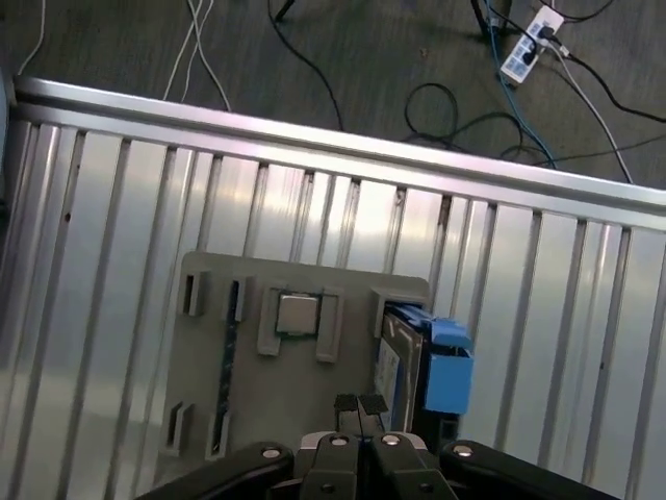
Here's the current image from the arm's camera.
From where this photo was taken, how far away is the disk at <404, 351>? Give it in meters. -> About 0.223m.
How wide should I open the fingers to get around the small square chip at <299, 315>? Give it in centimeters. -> I'd estimate 3.1cm.
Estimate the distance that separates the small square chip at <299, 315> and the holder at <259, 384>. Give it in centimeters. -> Straight line: 6.8cm.
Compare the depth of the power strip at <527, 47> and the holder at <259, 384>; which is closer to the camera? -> Should be the holder.
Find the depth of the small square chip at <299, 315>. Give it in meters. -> I'd say 0.332m.
